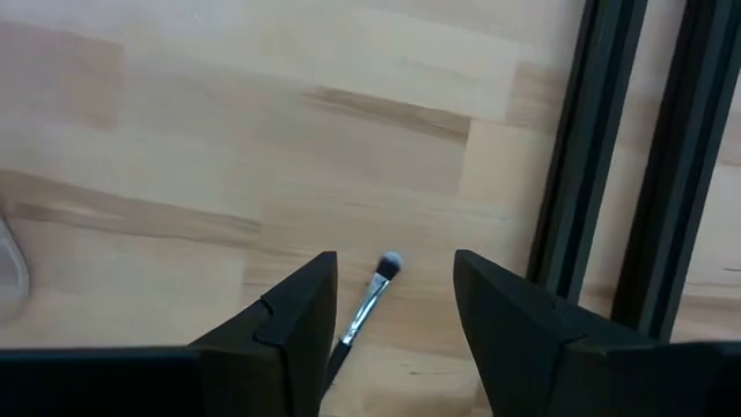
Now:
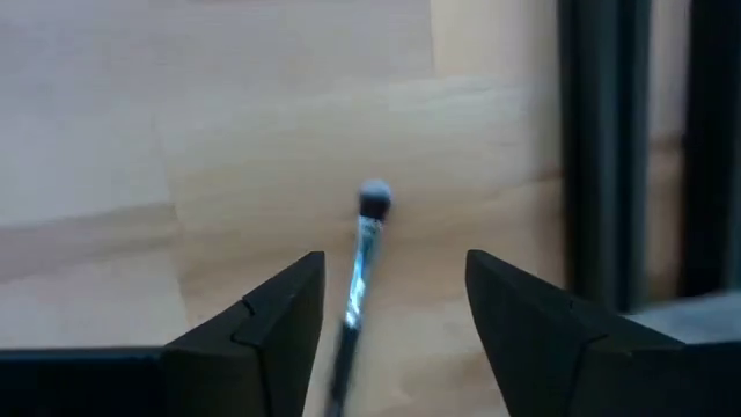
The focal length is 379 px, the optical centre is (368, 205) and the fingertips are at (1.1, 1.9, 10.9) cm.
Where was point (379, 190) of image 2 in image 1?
[394, 258]
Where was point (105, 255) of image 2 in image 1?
[196, 240]
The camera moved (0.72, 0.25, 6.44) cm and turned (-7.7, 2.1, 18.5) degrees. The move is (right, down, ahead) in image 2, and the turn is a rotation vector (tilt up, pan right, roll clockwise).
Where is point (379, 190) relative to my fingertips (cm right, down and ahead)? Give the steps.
In image 1: (394, 258)
Lens distortion: small
With the camera's turn undone = (394, 258) rotated by (7.7, -2.1, -18.5) degrees = (387, 199)
Disparity in y = 199 − 190 = 9 px, too small to triangulate
Depth by eye ≈ 14.5 cm
Right of the camera = (x − centre x) × depth ÷ focal length = (379 − 368) × 14.5 ÷ 379 = 0.4 cm
Down from the camera = (y − centre y) × depth ÷ focal length = (190 − 205) × 14.5 ÷ 379 = -0.6 cm
Offset = (right, down, depth) − fingertips = (0.4, -0.6, 14.5) − (1.1, 1.9, 10.9) = (-0.7, -2.5, 3.6) cm
Would closing now pinch that exact spot? no
